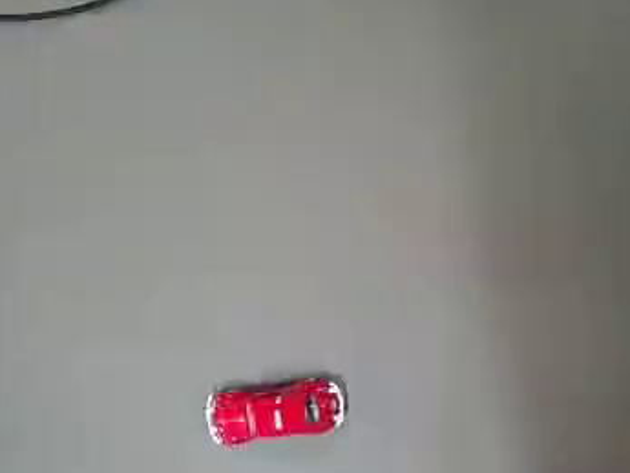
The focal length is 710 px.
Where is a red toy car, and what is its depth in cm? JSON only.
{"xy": [304, 406], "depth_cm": 59.5}
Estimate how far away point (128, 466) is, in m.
0.626
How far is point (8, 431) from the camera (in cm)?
62.3
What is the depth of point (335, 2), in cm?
58.9
